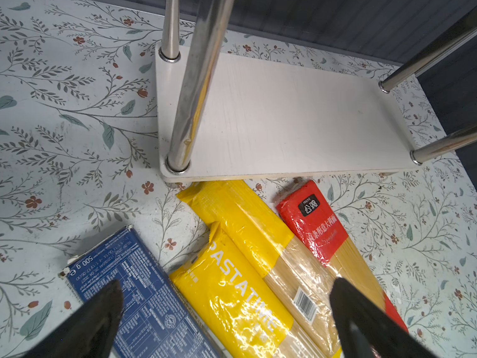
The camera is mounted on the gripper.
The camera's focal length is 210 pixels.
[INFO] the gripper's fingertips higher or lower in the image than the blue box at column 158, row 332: Higher
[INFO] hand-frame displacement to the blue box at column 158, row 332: Left 2.7 inches, down 6.0 inches and forward 2.6 inches
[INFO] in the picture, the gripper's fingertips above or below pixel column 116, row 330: Above
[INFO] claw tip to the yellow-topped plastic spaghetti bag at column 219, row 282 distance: 7.3 inches
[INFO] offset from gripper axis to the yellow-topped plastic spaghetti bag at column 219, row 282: Left 0.3 inches and down 5.7 inches
